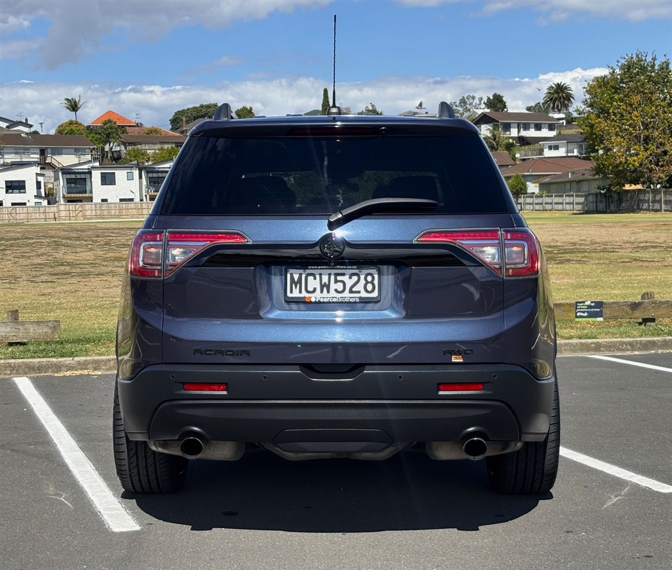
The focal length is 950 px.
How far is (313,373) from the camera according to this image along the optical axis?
4.06 meters

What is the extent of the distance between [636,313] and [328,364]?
8613 millimetres

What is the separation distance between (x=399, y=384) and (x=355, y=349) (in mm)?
240

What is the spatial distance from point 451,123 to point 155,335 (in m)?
1.68

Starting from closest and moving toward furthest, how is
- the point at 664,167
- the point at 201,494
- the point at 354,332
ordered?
1. the point at 354,332
2. the point at 201,494
3. the point at 664,167

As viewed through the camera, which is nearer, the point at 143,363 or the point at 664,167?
the point at 143,363

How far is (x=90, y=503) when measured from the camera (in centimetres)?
498

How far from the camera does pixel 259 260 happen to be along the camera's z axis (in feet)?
13.5

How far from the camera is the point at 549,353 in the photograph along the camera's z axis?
4.38 meters

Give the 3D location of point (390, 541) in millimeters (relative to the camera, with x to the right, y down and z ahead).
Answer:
(249, 1177, 4363)

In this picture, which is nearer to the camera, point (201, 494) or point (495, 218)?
point (495, 218)

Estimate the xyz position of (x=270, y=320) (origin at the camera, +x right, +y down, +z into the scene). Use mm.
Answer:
(-282, 152, 4078)

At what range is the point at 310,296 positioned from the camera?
4.09m

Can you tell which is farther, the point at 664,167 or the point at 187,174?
the point at 664,167

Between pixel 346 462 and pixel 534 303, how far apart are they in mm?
2130

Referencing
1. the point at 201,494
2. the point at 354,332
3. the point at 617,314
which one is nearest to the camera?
the point at 354,332

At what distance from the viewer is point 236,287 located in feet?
13.5

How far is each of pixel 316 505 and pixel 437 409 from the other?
119 cm

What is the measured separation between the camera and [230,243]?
4.11 m

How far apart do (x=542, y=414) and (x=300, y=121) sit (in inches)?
68.9

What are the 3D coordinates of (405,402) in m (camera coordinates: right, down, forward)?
(0.30, 0.50, 4.06)

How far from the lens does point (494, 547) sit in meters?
4.27

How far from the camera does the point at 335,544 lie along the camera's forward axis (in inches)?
170
